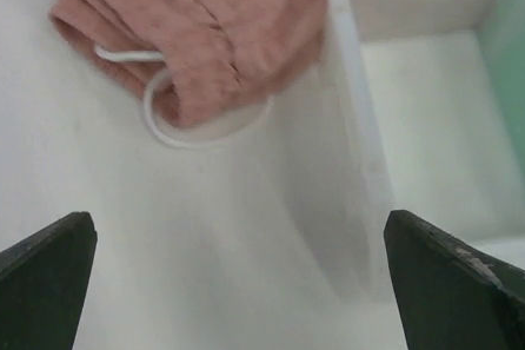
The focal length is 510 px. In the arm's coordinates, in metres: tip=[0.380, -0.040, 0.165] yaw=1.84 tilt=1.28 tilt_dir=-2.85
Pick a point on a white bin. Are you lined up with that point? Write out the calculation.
White bin: at (489, 145)
Where the gripper would land if lowered vertically: (268, 292)
Offset right in the picture ≈ 0.139 m
Offset up in the picture ≈ 0.085 m
Picture right, in the arm's axes = (cos(yaw), sin(yaw)) = (cos(1.84), sin(1.84)) = (-0.266, 0.964)
Picture up, in the arm's axes = (-sin(yaw), cos(yaw)) = (-0.964, -0.266)
Move = offset right × picture right + offset up × picture up = 0.139 × (-0.266, 0.964) + 0.085 × (-0.964, -0.266) = (-0.119, 0.111) m
Target = tip + move = (0.380, -0.040) + (-0.119, 0.111) = (0.261, 0.071) m
Length of the move = √((-0.119)² + 0.111²) = 0.163 m
Lined up (within 0.02 m)? 0.163 ≥ 0.02, so no
